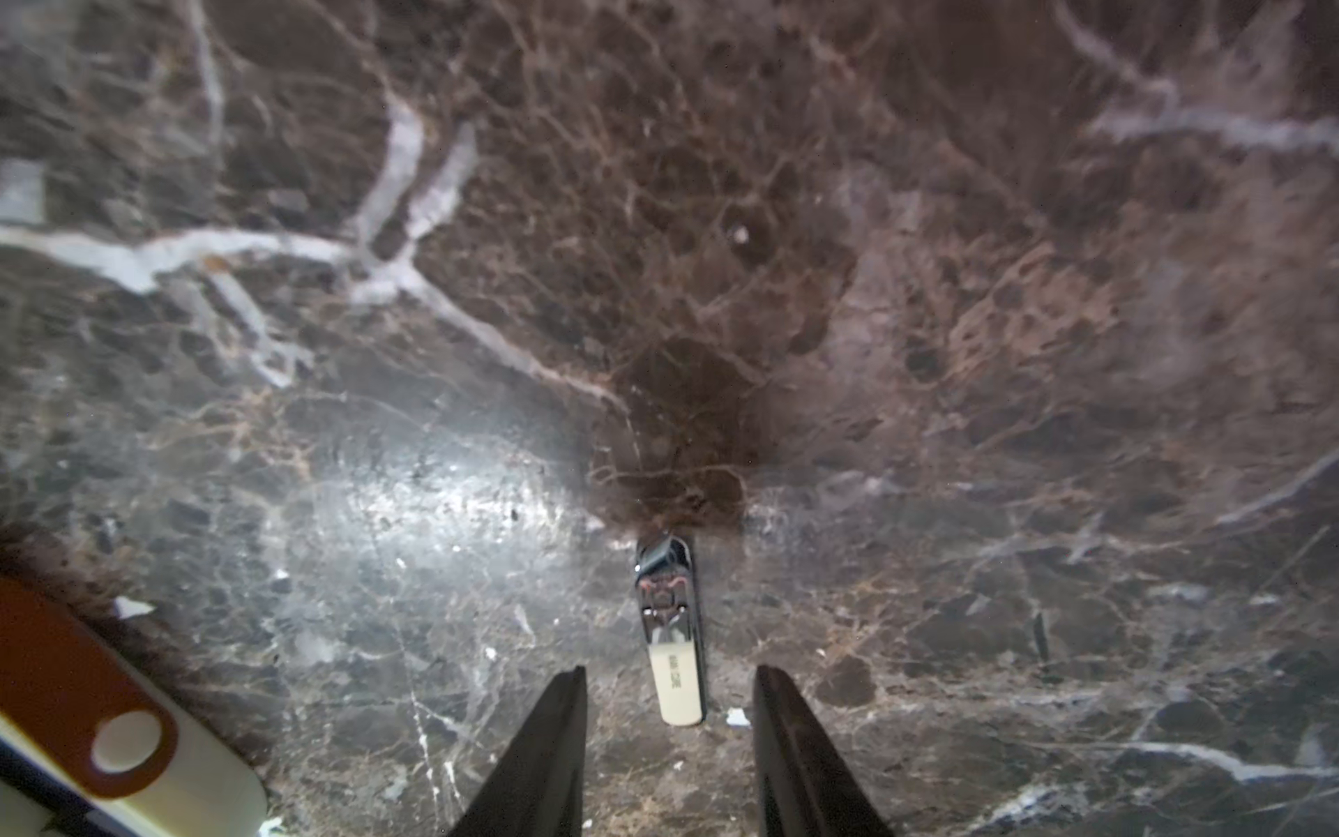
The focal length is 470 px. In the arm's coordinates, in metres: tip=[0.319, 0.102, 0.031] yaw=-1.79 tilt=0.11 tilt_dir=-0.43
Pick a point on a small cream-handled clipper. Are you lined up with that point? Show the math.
Small cream-handled clipper: at (671, 638)
Spot straight below the gripper: (665, 656)
Gap right in the image ≈ 0.001 m
Gap up in the image ≈ 0.005 m
Image right, in the arm's axes = (cos(yaw), sin(yaw)) = (cos(-1.79), sin(-1.79)) = (-0.217, -0.976)
Image up, in the arm's axes = (-sin(yaw), cos(yaw)) = (0.976, -0.217)
Move = gap right × image right + gap up × image up = 0.001 × (-0.217, -0.976) + 0.005 × (0.976, -0.217) = (0.005, -0.002) m
Goal = tip + move = (0.319, 0.102) + (0.005, -0.002) = (0.324, 0.100) m
Length of the move = √(0.005² + (-0.002)²) = 0.005 m
Lined up (within 0.02 m)? 0.005 < 0.02, so yes
